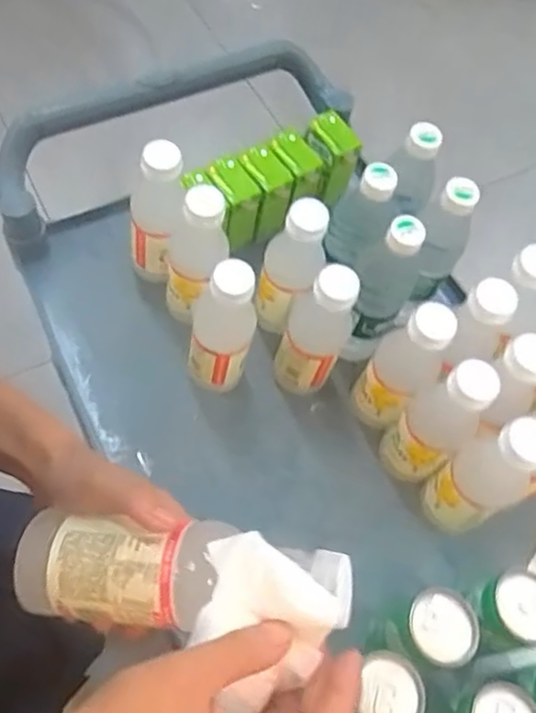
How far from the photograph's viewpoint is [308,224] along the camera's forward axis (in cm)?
63.5

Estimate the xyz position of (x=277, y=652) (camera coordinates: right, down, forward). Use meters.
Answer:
(0.004, 0.152, 0.349)

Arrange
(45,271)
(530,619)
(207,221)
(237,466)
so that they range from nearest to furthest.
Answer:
(530,619) → (207,221) → (237,466) → (45,271)

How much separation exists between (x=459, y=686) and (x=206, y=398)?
373 mm

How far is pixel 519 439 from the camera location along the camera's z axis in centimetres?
56.4

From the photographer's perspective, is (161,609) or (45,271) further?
(45,271)

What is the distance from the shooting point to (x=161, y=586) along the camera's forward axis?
0.377 metres

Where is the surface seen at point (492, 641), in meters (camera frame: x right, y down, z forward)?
(0.191, 0.244, 0.595)

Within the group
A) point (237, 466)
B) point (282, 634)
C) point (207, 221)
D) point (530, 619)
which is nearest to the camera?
point (282, 634)

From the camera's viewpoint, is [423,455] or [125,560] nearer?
[125,560]

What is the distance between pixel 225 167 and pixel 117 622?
0.527m

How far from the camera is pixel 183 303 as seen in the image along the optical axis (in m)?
0.746

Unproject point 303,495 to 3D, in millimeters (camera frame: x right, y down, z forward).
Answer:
(37, 147, 716)

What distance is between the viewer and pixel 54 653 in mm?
525

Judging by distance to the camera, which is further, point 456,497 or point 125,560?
point 456,497

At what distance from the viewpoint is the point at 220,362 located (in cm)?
68.0

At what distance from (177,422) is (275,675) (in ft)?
1.352

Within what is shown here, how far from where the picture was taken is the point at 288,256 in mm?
711

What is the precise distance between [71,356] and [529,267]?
1.630 feet

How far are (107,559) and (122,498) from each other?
0.120 feet

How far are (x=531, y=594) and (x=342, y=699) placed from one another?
0.276 metres

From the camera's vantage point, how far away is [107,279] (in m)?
0.807

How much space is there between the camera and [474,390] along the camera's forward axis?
1.894 feet
